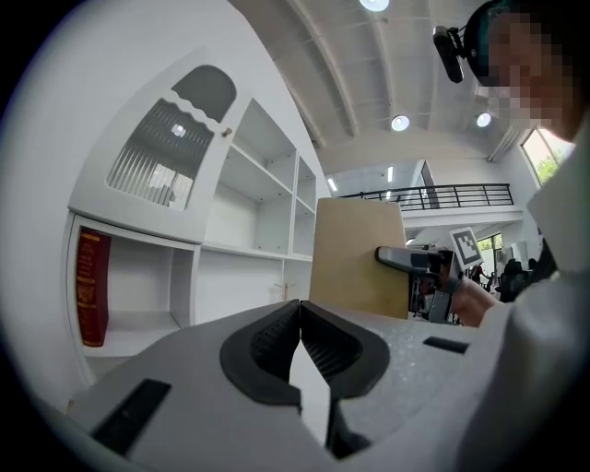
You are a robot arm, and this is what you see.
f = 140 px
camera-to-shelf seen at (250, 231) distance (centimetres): 74.4
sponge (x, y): No sponge in view.
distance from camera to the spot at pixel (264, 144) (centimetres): 72.4
